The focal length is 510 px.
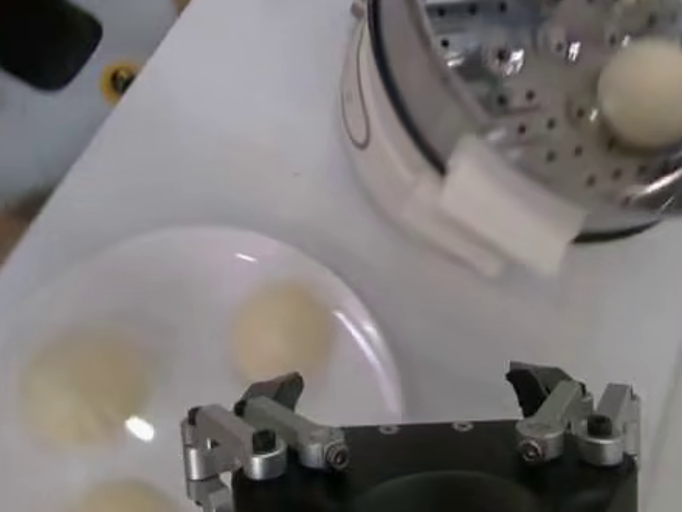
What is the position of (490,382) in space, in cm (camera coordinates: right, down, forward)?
(14.2, 12.0, 47.3)

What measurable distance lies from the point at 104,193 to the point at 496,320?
364mm

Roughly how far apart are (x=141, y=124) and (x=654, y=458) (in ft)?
1.901

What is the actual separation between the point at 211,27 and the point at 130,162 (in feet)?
0.476

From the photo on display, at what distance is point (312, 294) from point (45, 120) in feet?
2.307

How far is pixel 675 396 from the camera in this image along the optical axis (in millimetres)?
506

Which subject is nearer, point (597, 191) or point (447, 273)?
point (597, 191)

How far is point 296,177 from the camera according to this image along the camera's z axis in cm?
46.5

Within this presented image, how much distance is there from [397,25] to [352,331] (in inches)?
9.48

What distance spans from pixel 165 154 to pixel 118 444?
0.766ft

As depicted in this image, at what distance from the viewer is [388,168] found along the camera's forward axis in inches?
15.70

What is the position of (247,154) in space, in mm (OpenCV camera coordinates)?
(-82, -89, 458)

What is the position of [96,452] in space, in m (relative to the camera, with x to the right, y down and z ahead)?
(-0.182, 0.147, 0.393)

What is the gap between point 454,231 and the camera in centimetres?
34.6

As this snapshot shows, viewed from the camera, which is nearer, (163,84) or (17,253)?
(17,253)

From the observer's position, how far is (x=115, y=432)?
39.8cm

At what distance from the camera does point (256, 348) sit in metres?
0.426

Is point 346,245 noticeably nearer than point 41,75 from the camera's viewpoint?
Yes

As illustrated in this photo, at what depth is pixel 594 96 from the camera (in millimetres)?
368

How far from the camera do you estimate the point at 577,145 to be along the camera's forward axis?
0.359 metres

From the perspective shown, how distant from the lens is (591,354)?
0.501 meters

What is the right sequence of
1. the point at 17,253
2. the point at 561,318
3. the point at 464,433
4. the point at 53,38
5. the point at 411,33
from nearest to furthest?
the point at 464,433 → the point at 411,33 → the point at 17,253 → the point at 561,318 → the point at 53,38

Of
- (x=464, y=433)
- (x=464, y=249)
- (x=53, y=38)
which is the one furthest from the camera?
(x=53, y=38)
